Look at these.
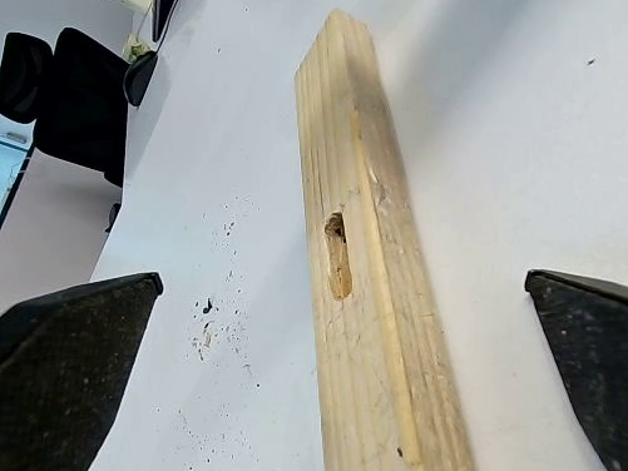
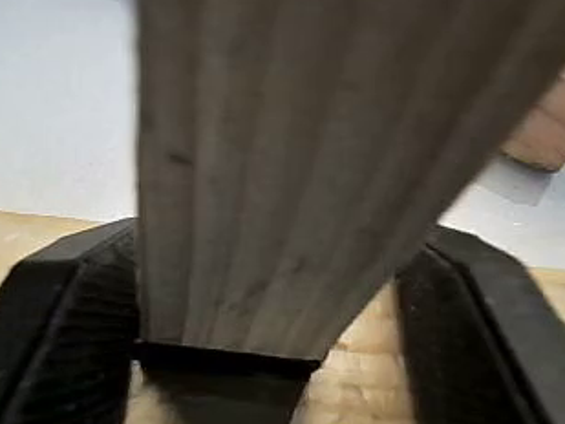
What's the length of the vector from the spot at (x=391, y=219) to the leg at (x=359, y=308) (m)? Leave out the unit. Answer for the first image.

0.029

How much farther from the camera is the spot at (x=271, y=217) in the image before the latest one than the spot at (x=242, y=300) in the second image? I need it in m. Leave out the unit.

0.119

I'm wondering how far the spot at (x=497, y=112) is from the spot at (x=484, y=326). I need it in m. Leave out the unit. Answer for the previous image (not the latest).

0.060

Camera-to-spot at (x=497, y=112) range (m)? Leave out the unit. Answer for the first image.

0.107

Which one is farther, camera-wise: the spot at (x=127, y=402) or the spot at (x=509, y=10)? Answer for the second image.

spot at (x=127, y=402)

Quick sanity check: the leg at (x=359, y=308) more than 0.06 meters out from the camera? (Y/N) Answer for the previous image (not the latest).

Y.

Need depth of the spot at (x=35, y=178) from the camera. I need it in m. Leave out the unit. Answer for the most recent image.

0.120

